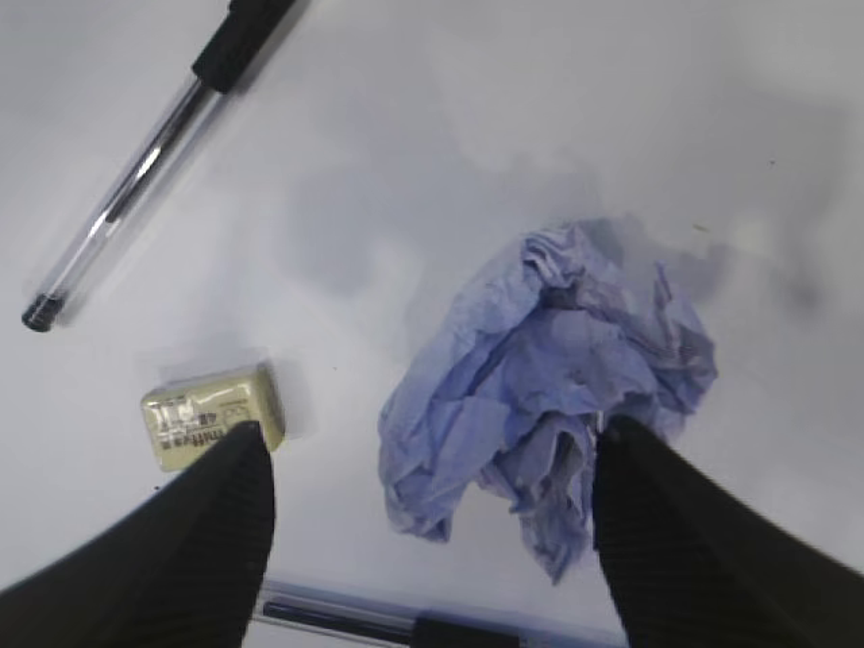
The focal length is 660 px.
Operator: Please report the distance between the fingertips and the pen @ (250, 23).
Robot: The gap is 4.2 inches.
